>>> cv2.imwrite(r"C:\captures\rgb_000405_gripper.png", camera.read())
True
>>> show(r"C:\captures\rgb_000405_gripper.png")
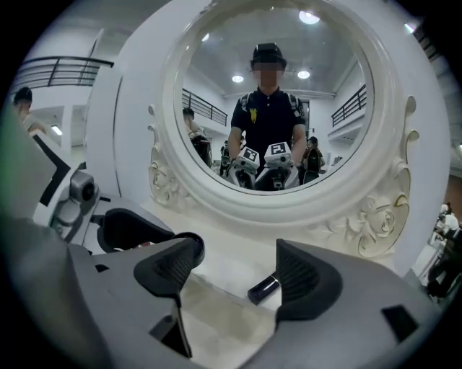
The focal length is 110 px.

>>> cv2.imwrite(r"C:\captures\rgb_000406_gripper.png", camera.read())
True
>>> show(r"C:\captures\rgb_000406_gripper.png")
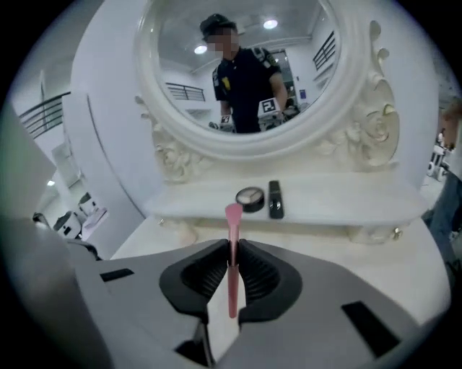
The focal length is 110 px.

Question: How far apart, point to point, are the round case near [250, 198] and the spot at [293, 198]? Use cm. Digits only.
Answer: 7.3

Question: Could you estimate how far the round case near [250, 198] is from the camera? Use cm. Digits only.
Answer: 17.1

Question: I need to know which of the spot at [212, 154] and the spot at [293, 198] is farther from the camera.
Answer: spot at [212, 154]

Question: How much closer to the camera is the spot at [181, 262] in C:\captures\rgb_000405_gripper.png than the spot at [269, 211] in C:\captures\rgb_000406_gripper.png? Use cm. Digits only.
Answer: 8.3

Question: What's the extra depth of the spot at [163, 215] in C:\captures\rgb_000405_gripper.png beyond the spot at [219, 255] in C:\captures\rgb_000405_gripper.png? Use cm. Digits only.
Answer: 10.9

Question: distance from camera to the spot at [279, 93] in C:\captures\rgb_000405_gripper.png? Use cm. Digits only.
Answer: 54.8

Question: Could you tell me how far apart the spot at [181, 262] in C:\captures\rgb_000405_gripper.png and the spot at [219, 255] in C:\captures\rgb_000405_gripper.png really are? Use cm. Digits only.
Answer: 12.6

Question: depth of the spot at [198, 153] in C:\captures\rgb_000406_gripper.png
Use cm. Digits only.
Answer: 27.3

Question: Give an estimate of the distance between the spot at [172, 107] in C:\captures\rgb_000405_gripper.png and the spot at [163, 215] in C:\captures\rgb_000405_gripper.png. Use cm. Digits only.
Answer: 30.4

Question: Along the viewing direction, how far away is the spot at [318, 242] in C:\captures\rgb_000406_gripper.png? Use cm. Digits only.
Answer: 17.0

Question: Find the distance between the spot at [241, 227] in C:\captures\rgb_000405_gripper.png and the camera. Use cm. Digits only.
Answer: 21.3

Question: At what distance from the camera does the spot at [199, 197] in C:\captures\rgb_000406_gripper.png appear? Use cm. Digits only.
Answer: 25.5

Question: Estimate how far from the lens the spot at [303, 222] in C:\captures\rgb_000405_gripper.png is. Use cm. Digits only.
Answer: 14.6

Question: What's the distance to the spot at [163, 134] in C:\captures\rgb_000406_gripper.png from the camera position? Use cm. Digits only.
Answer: 26.1

